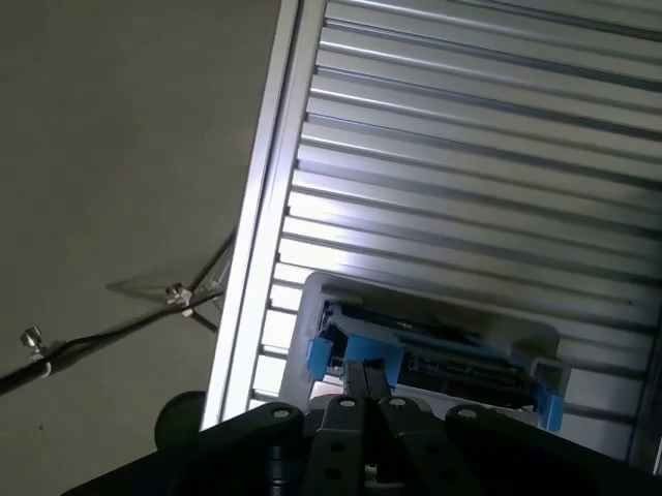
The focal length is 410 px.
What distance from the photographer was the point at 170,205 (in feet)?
3.848

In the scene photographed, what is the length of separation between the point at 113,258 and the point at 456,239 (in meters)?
1.114

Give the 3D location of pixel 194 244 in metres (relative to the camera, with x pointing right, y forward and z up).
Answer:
(-0.387, 1.173, 0.027)

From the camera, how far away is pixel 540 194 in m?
0.339

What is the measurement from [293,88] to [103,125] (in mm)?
1060

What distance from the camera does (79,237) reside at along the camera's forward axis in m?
1.177

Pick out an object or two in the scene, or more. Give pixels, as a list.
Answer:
- cable (107, 336)

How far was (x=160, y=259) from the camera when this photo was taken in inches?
46.36

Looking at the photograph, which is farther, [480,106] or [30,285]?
[30,285]

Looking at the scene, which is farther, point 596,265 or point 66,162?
point 66,162

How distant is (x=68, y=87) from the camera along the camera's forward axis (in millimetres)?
1168

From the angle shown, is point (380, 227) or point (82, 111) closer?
point (380, 227)

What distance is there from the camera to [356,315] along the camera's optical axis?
276 millimetres

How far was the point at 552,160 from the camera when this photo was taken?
1.107 feet

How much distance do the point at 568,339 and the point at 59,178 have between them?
1320mm

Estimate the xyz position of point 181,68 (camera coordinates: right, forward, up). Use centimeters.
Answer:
(-42.6, 116.4, 53.1)

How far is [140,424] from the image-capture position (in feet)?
3.962

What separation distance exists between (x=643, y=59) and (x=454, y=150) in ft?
0.565
